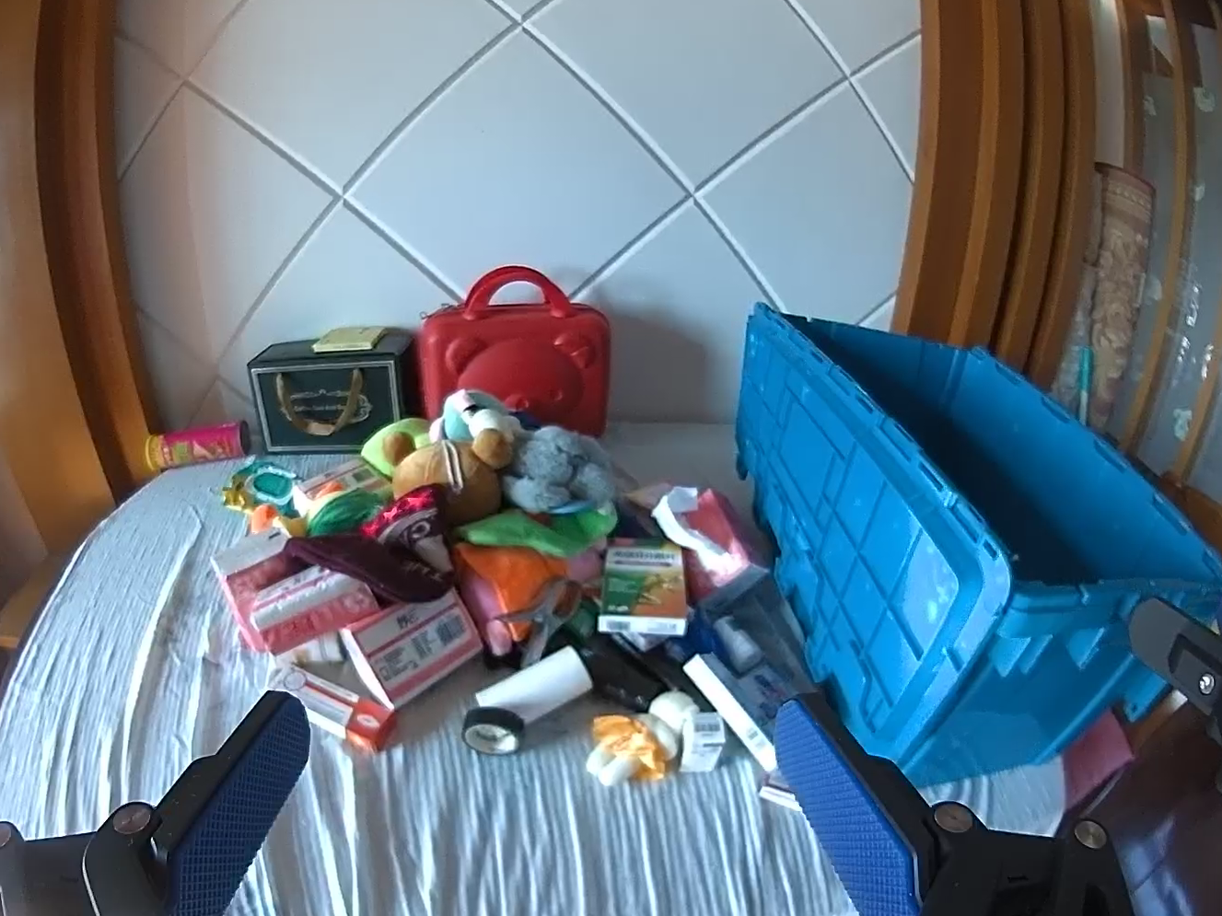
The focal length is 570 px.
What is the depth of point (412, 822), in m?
0.43
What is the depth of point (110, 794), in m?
0.40
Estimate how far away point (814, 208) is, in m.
0.84
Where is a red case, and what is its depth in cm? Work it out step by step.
Location: (541, 356)
Endpoints: (420, 335), (610, 357)
Apparent size = √((610 - 420)² + (357 - 335)²) = 191 px
True size ≈ 29.3 cm
Depth = focal length × true size / apparent size = 570 × 29.3 / 191 = 87.4 cm
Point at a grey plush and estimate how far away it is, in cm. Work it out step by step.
Location: (556, 469)
Endpoints: (502, 474), (609, 461)
Apparent size = √((609 - 502)² + (474 - 461)²) = 108 px
True size ≈ 11.7 cm
Depth = focal length × true size / apparent size = 570 × 11.7 / 108 = 61.8 cm
